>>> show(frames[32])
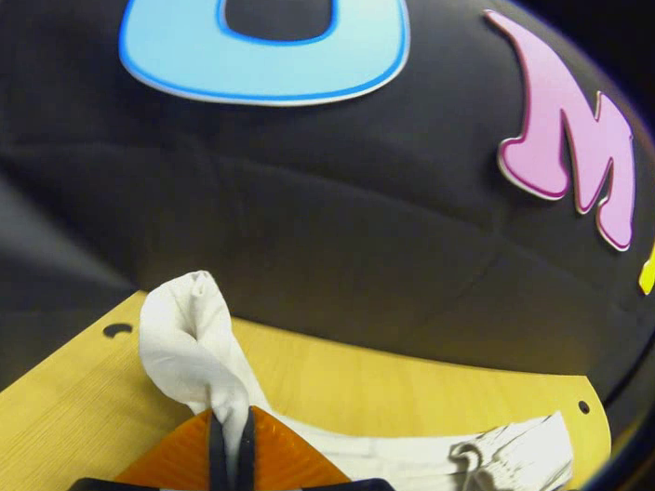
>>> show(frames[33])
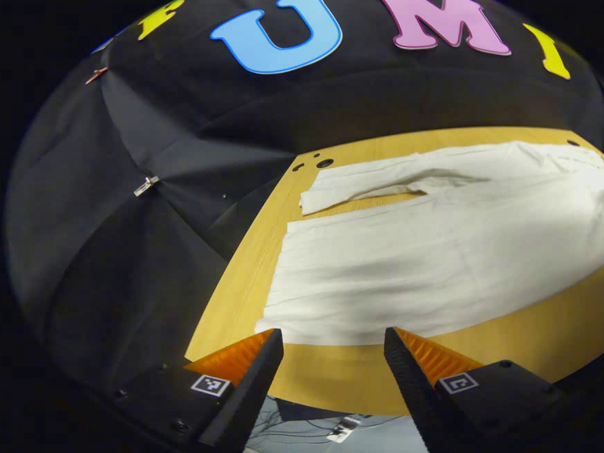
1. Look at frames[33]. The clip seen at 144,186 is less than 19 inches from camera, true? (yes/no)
no
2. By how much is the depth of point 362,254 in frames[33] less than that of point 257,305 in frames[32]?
4.0 inches
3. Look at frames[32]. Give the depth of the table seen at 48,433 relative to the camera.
about 5.0 inches
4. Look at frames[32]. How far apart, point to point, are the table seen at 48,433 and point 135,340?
about 8.0 inches
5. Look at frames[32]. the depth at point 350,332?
about 17.0 inches
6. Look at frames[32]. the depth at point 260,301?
about 16.3 inches
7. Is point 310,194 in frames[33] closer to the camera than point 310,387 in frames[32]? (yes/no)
no
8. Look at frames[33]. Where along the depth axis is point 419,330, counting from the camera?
about 7.6 inches
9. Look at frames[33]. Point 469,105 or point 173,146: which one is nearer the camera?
point 469,105
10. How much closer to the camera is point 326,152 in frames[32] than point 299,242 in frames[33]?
4.7 inches
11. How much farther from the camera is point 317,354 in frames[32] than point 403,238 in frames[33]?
4.5 inches
